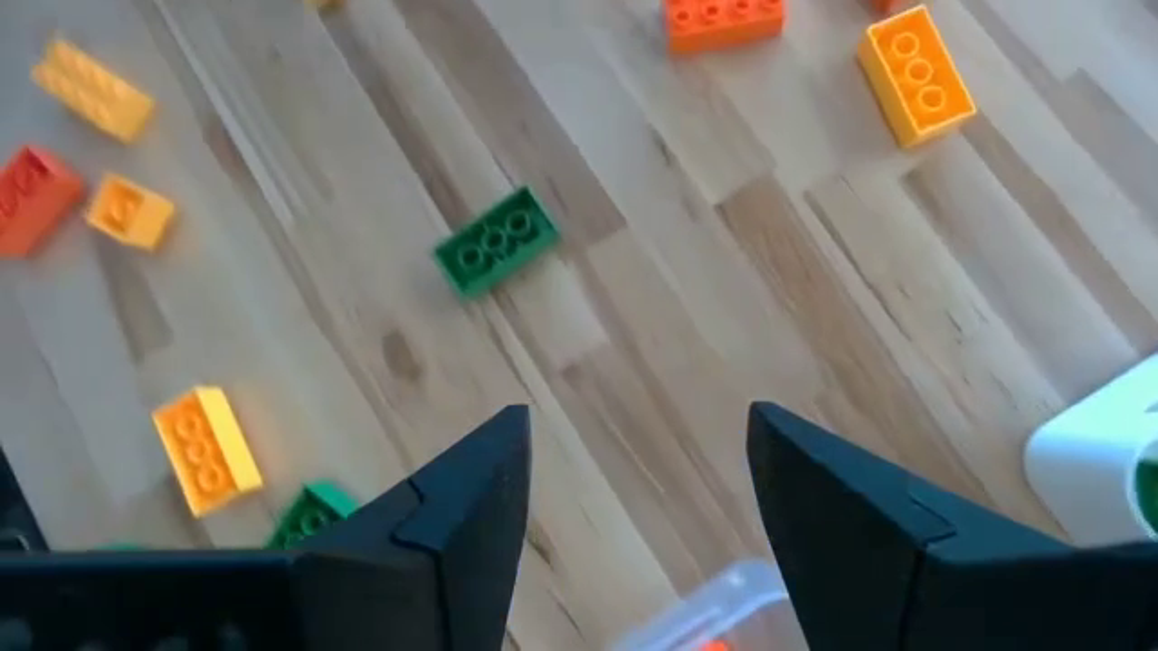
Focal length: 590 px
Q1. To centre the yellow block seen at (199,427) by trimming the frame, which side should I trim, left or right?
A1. Right

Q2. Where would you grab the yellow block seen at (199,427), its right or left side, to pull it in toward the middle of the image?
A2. Right

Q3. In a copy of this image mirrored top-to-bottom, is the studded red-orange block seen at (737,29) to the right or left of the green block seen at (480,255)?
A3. Right

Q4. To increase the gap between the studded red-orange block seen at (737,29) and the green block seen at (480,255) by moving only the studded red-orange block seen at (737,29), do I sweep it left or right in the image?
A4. Right

